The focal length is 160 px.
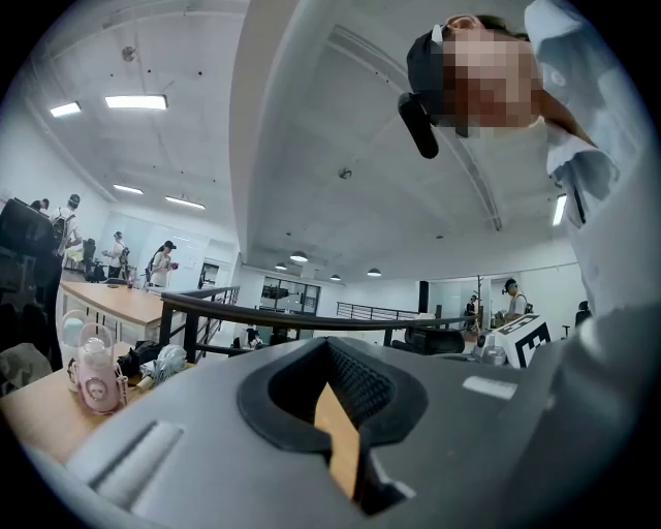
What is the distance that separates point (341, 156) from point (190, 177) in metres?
4.20

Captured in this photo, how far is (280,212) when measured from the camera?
4.68m

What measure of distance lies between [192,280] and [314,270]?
4.56m

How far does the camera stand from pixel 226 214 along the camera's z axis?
461.2 centimetres

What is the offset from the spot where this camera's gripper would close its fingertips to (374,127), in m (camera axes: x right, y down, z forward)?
(0.729, -2.065, 1.762)

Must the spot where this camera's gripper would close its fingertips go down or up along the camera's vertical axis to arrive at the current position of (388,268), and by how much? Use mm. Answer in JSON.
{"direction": "down", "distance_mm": 256}

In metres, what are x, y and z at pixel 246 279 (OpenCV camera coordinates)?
(-3.388, 0.823, 6.195)

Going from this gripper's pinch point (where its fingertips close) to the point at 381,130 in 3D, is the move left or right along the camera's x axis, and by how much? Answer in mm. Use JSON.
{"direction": "right", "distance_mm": 829}

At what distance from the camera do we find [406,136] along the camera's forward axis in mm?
1887

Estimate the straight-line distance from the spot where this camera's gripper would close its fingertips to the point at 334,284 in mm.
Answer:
6801

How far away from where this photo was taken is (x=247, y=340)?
6.45m

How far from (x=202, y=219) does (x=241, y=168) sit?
4.72 metres

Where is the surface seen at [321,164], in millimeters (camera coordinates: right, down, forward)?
(-78, -1890, 2788)

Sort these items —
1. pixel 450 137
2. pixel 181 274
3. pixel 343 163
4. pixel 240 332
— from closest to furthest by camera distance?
pixel 450 137 < pixel 343 163 < pixel 181 274 < pixel 240 332

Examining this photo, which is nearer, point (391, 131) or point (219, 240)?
point (391, 131)

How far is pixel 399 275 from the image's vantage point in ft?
18.21

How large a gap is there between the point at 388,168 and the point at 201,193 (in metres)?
5.31

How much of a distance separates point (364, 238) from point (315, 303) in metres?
3.50

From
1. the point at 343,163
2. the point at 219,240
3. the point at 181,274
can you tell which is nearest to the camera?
the point at 343,163

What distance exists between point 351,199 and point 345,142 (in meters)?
1.62

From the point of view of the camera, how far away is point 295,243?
663.1cm

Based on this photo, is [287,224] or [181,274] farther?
[287,224]

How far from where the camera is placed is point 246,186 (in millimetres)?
1496

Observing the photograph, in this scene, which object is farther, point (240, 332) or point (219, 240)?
point (240, 332)

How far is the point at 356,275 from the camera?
663.1cm

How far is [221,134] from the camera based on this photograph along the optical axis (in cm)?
214.3

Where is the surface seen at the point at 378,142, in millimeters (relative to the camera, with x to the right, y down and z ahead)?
(865, -1939, 2112)
